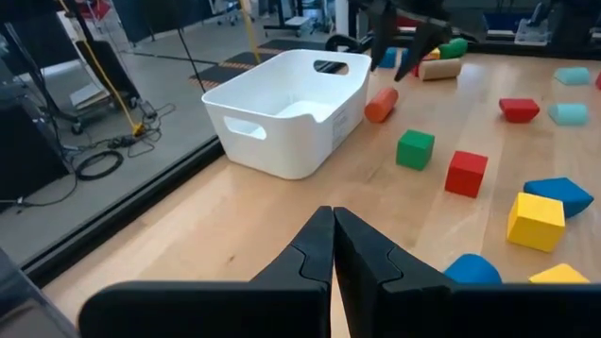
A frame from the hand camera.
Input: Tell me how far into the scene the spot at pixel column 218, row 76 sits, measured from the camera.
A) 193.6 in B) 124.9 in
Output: B
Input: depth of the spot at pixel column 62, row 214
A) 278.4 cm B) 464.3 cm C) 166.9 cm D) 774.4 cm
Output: C
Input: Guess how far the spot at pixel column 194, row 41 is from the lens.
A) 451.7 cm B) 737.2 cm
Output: A
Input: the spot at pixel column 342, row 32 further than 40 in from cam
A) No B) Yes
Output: B
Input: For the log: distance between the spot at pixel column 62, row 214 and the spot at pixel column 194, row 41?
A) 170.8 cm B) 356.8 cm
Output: B
